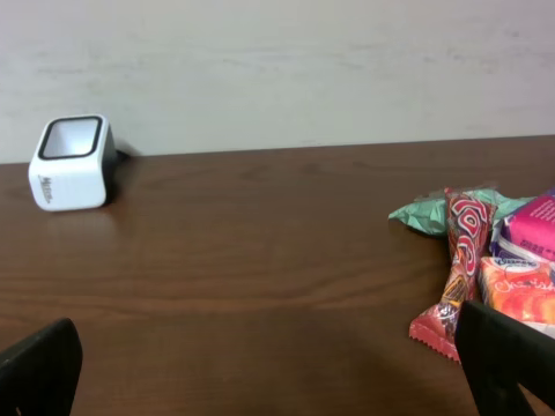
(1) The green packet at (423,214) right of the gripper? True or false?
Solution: true
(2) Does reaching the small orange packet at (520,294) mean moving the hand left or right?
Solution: right
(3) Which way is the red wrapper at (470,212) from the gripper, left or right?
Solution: right
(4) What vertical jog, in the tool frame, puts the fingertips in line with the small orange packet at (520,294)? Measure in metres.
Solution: down 0.11 metres
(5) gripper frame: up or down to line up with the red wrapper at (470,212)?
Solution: down
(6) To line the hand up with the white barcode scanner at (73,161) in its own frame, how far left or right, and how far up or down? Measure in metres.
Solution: left 0.22 metres, down 0.06 metres
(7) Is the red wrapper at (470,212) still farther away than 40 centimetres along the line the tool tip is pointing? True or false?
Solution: false
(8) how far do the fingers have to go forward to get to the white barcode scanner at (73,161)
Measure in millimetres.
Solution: 343 millimetres
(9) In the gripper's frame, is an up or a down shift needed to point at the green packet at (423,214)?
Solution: down
